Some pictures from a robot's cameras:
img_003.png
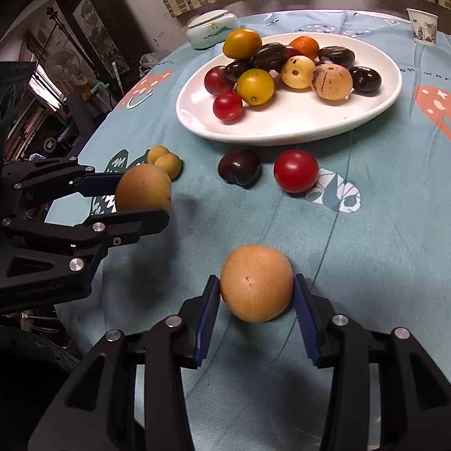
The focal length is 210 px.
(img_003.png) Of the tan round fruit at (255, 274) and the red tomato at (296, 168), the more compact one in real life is the red tomato.
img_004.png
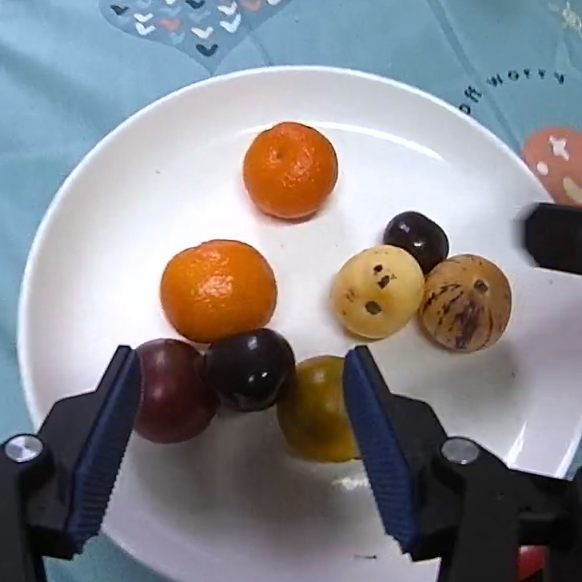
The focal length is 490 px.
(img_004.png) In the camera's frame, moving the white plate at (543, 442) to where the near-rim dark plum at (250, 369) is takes 12.4 cm to the left, 4.3 cm up and 0.4 cm back.
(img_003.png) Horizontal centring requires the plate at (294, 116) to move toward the left.
